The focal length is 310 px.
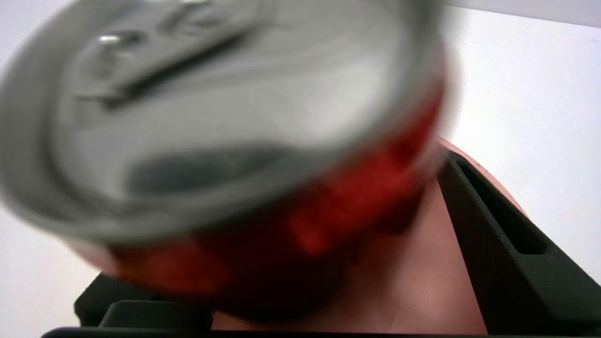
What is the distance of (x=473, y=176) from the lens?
99mm

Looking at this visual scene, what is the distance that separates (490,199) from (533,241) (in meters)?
0.02

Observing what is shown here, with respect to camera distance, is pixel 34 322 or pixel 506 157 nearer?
pixel 34 322

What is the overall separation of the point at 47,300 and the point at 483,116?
12.17 inches

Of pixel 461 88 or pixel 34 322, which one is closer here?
pixel 34 322

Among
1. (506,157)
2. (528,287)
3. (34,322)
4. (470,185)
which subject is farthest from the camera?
(506,157)

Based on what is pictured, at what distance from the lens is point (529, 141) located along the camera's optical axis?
0.728 feet

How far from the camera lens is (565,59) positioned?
25.9 centimetres

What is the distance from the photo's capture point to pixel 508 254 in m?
0.07

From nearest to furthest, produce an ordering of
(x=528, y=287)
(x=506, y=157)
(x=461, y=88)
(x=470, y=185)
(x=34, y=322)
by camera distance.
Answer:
(x=528, y=287), (x=470, y=185), (x=34, y=322), (x=506, y=157), (x=461, y=88)

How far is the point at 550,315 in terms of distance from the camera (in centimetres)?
6.0

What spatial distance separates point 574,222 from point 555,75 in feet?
0.43

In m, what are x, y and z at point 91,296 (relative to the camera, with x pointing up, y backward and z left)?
(-0.027, -0.065, 0.045)

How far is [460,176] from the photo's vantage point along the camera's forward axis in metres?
0.10

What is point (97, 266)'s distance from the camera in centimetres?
18.1

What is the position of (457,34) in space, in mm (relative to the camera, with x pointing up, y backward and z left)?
(121, -269, -137)

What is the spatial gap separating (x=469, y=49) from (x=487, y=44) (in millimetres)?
19

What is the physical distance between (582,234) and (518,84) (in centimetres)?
12.3

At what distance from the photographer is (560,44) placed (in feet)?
0.88

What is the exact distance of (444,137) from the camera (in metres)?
0.22

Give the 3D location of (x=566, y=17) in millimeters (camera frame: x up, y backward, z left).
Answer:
(141, -277, -242)

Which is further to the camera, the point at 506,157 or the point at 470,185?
the point at 506,157

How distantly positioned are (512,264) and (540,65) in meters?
0.26
